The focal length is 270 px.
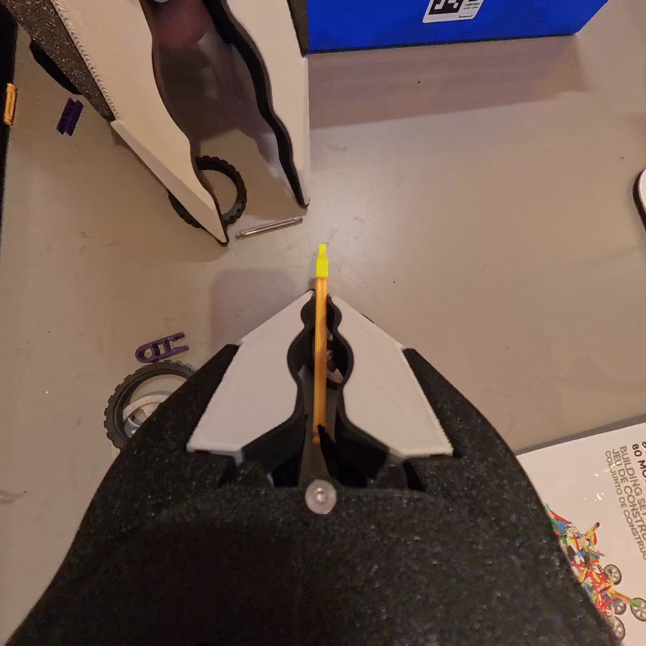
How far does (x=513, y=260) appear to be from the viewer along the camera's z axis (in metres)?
0.182

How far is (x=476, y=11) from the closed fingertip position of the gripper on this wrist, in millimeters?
234

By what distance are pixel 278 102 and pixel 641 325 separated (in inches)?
10.38

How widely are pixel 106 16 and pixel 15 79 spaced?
146 millimetres

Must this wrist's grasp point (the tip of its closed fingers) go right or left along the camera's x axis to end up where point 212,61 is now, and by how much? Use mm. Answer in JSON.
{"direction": "left", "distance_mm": 76}

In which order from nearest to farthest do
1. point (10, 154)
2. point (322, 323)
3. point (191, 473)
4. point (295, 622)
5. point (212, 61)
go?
1. point (295, 622)
2. point (191, 473)
3. point (322, 323)
4. point (10, 154)
5. point (212, 61)

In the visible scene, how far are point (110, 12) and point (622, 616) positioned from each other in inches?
13.65

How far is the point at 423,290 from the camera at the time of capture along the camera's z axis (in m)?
0.171

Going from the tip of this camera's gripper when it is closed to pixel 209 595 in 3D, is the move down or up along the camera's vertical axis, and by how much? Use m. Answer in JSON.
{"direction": "down", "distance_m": 0.055}

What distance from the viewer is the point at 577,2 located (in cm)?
20.0

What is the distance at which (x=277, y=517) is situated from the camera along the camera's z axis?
0.048m

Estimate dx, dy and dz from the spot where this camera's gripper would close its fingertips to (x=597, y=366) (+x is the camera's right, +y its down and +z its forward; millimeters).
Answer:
(175, 43, 21)

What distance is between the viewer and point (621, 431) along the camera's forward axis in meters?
0.163

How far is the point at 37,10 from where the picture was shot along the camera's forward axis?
0.083 m

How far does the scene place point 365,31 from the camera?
7.39 inches

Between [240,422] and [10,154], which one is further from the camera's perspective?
[10,154]

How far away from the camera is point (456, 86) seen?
20.4 cm

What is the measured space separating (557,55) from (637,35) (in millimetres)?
89

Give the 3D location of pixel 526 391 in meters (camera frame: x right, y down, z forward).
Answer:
(0.125, 0.042, 0.166)

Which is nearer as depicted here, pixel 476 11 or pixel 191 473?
pixel 191 473

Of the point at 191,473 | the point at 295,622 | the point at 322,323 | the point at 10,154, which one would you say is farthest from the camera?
the point at 10,154

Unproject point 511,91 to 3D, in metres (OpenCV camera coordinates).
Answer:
(0.146, -0.179, 0.209)

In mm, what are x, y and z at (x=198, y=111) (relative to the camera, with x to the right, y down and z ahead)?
(-81, -137, 176)

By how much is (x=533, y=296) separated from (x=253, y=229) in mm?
185

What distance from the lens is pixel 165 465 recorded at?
0.197 feet

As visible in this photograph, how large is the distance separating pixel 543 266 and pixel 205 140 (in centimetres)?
23.7

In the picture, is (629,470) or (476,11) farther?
(476,11)
